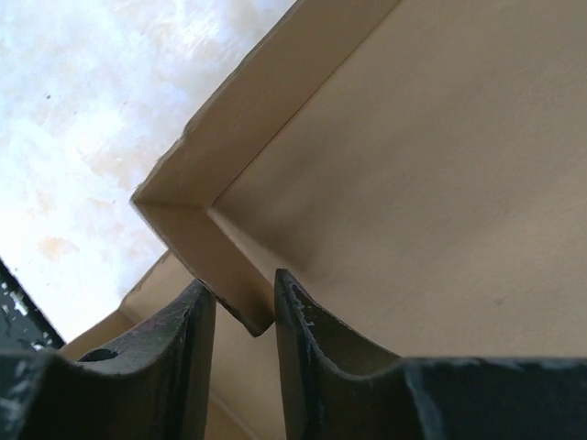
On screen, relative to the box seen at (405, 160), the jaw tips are lower.
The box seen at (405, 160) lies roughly 8.2 cm from the fingertips.
